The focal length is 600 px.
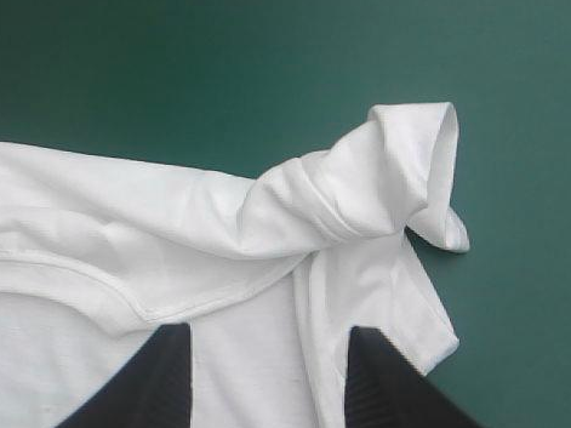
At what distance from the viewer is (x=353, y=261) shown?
31.2 cm

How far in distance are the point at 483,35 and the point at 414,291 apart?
154 millimetres

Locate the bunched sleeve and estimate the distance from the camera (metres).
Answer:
(384, 180), 0.273 metres

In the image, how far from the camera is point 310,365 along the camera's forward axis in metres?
0.32

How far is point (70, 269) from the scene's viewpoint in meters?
0.35

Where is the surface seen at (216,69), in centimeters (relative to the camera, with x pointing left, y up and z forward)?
(4.4, 9.1, 37.7)

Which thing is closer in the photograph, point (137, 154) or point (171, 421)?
point (171, 421)

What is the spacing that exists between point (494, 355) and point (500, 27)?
0.18m

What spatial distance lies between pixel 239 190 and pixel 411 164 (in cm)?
11.1

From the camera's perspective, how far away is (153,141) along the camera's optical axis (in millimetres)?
372

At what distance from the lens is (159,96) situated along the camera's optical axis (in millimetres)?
379

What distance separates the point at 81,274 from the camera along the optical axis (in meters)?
0.35

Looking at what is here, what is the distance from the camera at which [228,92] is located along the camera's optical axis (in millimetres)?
372

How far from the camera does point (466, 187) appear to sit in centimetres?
33.3

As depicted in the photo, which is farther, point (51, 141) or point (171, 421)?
point (51, 141)

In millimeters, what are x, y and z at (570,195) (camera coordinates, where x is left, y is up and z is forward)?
(-149, 10, 323)

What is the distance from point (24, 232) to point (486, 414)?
0.905 feet
